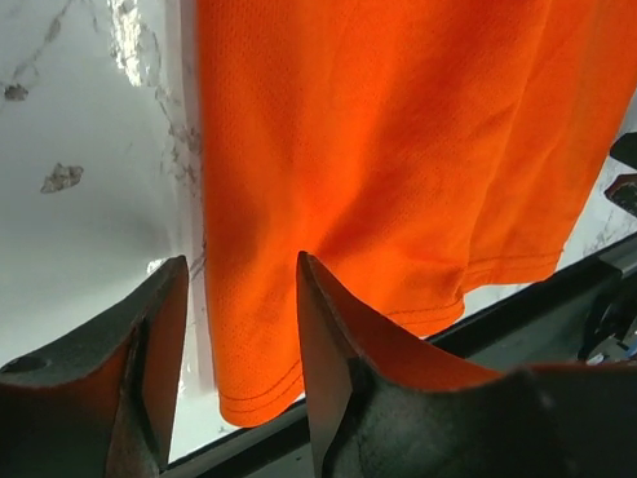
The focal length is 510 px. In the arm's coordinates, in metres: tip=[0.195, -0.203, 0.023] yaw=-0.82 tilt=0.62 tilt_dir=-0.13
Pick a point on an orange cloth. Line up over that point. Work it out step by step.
Orange cloth: pixel (423, 58)
Going straight down, the gripper lands at: (230, 255)
Error right in the image ≈ 0.071 m
Error up in the image ≈ 0.051 m
Image right, in the arm's axes = (cos(yaw), sin(yaw)) = (cos(-0.82), sin(-0.82)) = (0.682, -0.731)
Image up, in the arm's axes = (-sin(yaw), cos(yaw)) = (0.731, 0.682)
Move = error right · image right + error up · image up = 0.071 · (0.682, -0.731) + 0.051 · (0.731, 0.682) = (0.086, -0.017) m
Goal = tip + move = (0.195, -0.203) + (0.086, -0.017) = (0.281, -0.220) m
Distance to move = √(0.086² + (-0.017)²) = 0.088 m
Lined up to begin with (within 0.02 m)? 0.088 ≥ 0.02, so no
